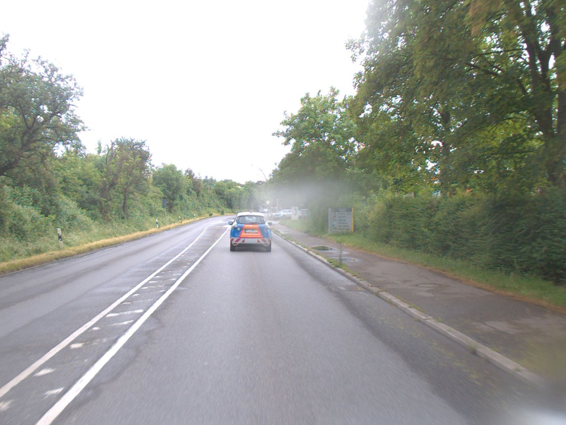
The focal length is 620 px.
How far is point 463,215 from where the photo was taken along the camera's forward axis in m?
17.5

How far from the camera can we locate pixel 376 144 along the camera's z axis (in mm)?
24417

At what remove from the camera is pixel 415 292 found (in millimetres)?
11640

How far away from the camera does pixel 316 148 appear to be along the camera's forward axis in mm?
42190

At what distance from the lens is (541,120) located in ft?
48.5

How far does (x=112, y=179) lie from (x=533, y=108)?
37580 mm

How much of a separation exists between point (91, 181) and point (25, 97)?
89.3 ft

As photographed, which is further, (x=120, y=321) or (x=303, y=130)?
(x=303, y=130)

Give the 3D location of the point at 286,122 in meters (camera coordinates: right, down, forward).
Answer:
(0.22, -6.13, 44.25)

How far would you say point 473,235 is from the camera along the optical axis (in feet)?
54.2

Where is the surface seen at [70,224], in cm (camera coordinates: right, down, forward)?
(-1303, 70, 3764)

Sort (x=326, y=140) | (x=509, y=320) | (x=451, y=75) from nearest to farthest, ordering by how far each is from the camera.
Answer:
(x=509, y=320), (x=451, y=75), (x=326, y=140)

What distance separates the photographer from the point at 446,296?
11.1 m

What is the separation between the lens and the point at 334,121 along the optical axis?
42.7 meters

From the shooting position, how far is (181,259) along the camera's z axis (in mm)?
20144

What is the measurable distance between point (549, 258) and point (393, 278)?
10.6ft

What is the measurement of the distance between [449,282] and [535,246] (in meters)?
2.32

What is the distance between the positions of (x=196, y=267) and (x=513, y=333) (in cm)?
1074

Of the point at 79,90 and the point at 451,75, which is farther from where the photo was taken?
the point at 79,90

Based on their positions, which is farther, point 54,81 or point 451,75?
point 54,81

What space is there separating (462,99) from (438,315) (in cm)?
592

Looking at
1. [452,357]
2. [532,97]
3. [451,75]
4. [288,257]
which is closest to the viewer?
[452,357]

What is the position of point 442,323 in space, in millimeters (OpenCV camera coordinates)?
(2193, 1450, 8577)
